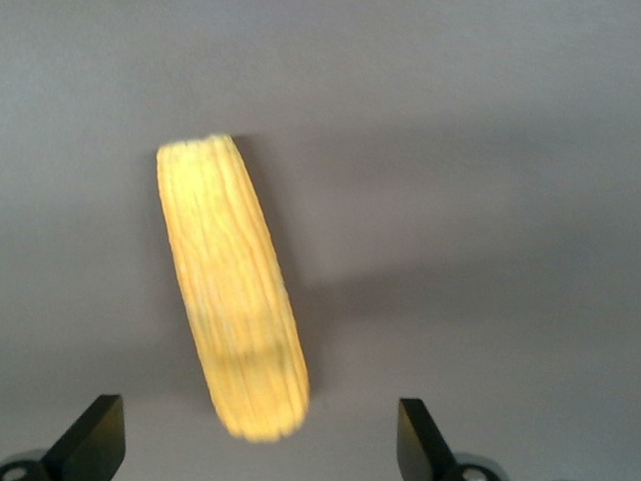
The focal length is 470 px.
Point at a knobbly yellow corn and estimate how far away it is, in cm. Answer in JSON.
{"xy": [229, 276], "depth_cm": 21.2}
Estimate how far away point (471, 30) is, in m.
0.225
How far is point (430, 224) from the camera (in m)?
0.250
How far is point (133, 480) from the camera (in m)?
0.289
